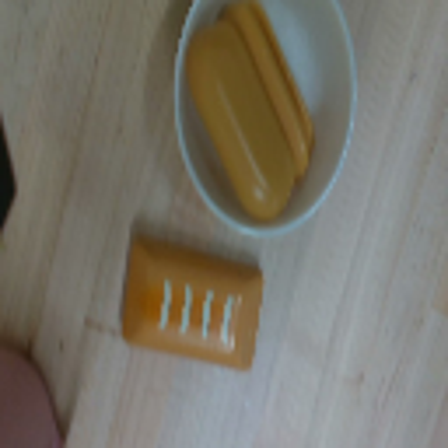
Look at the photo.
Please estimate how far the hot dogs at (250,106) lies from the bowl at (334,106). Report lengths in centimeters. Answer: 6.5 centimeters.
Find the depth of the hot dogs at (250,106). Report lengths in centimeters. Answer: 26.7 centimeters.
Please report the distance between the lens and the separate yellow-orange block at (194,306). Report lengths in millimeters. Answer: 290 millimeters.
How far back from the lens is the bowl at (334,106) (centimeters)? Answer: 29.5 centimeters.
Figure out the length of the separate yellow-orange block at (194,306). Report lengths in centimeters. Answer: 9.0 centimeters.
